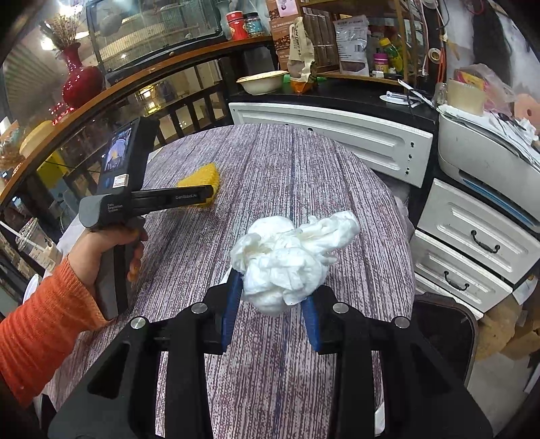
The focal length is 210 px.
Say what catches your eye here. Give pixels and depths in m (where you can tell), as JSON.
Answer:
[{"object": "printer", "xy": [486, 159]}, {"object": "crumpled white tissue", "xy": [290, 257], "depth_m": 0.094}, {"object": "table", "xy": [304, 176], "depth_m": 0.303}, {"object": "dark trash bin", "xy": [442, 324]}, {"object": "net", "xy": [199, 182]}]

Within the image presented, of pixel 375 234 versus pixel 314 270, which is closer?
pixel 314 270

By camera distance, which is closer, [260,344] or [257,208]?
[260,344]

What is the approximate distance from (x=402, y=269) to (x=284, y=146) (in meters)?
0.31

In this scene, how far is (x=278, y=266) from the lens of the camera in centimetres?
9.6

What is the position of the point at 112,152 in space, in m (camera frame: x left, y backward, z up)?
(0.177, -0.173, 0.074)

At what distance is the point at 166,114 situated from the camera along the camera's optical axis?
1137mm

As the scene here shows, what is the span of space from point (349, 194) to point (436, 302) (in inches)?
10.56

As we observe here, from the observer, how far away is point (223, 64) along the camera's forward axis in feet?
3.60

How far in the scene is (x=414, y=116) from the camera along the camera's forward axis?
13.27 inches

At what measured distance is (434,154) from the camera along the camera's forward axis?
1.157ft

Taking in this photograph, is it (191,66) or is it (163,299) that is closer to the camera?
(163,299)

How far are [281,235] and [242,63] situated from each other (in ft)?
4.68

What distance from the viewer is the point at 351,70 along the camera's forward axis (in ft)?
1.76

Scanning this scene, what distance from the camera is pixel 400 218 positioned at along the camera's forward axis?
21.2 centimetres

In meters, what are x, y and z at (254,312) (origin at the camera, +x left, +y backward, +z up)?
(0.015, -0.175, -0.086)

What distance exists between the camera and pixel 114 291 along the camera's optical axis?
0.16 metres

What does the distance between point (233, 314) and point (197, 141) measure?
0.54 m
